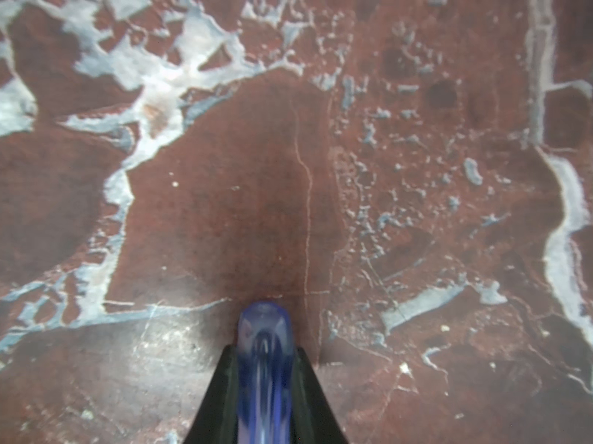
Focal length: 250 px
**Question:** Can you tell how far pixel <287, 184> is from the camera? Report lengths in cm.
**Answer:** about 8.8 cm

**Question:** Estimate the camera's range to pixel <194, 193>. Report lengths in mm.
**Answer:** about 84 mm

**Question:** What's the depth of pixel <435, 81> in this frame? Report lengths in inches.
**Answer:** about 3.5 in

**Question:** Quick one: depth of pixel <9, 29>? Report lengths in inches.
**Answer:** about 2.6 in

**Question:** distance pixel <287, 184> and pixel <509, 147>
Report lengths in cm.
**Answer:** about 8.0 cm

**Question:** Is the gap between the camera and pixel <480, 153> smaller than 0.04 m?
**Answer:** no

